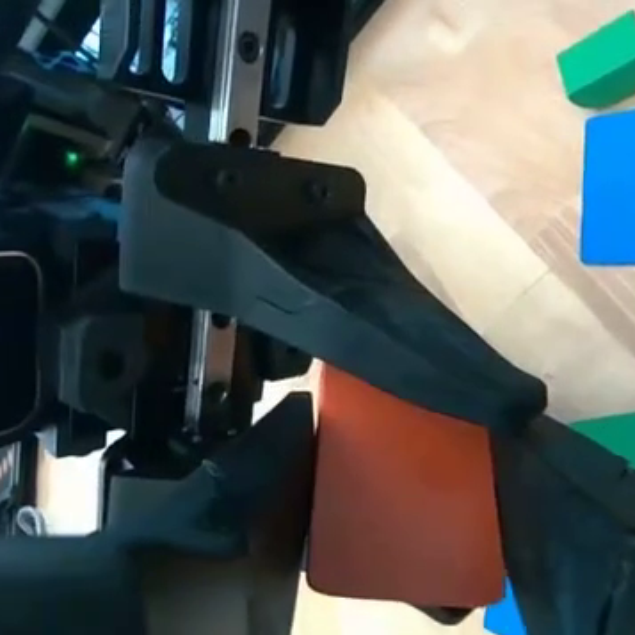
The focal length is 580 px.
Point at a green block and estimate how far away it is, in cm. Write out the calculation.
Position in the image: (603, 63)
Opposite edges: (591, 34), (623, 98)
Apparent span = sqrt((623 - 591)**2 + (98 - 34)**2) = 72 px
True span ~ 3.3 cm
Distance from the camera = focal length * true span / apparent span = 580 * 3.3 / 72 = 26.6 cm
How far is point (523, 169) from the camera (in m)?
0.304
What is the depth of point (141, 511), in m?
0.128
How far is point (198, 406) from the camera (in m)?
0.143
